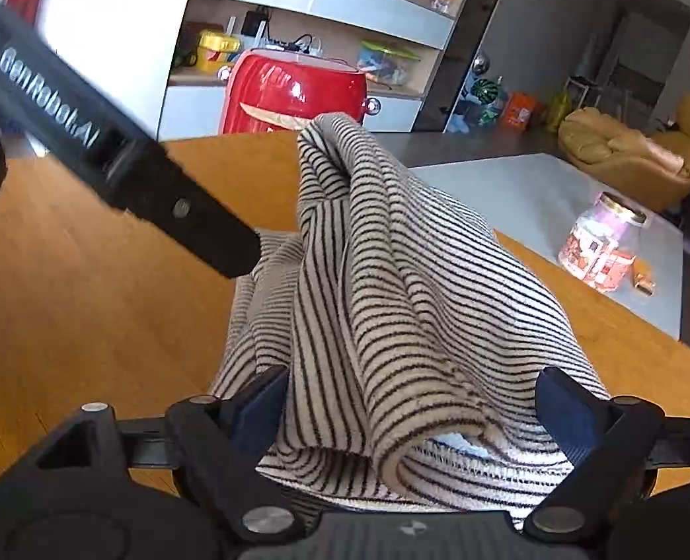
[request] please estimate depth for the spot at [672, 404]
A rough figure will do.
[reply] About 29 cm.
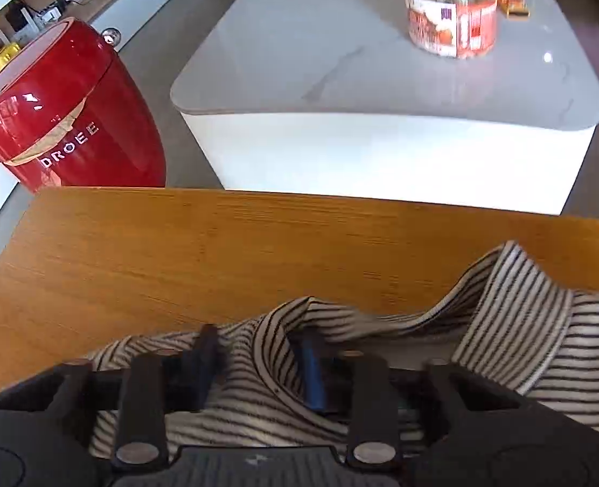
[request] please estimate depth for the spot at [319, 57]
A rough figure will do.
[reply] About 49 cm.
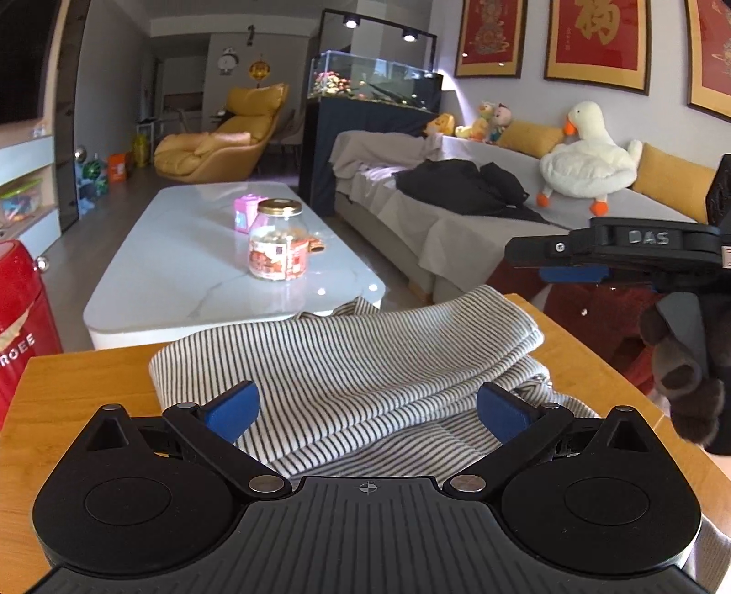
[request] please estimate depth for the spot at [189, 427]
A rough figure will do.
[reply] About 8 cm.
